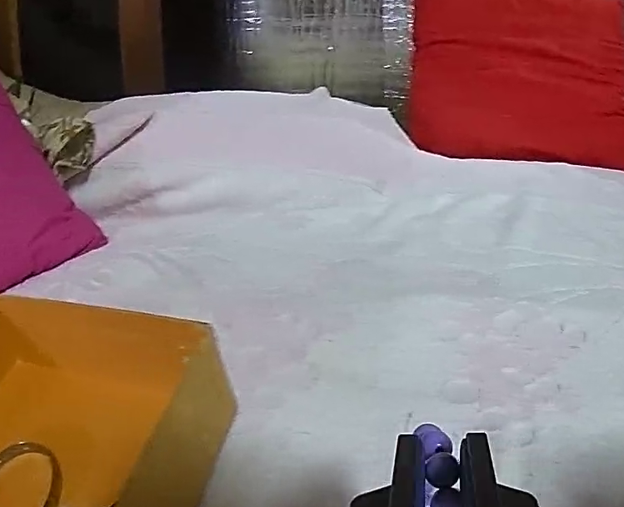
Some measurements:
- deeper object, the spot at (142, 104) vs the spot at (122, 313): the spot at (142, 104)
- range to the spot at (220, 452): 26.4 cm
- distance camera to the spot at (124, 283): 43.2 cm
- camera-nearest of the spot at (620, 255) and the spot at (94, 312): the spot at (94, 312)
